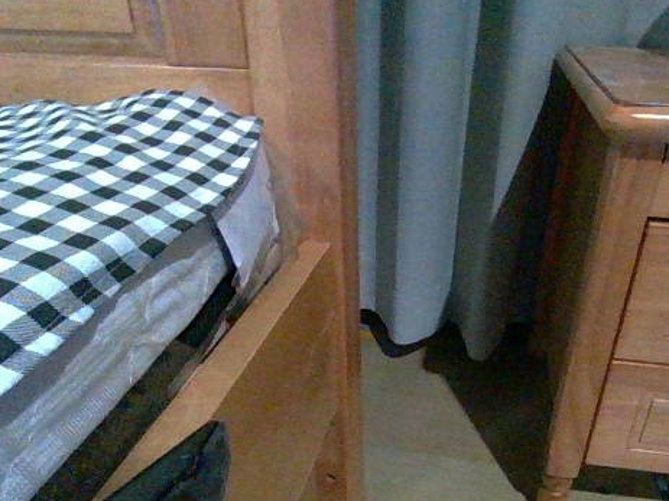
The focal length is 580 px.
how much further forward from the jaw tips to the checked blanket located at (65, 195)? about 17.0cm
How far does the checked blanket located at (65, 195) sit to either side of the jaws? left by 15.8cm
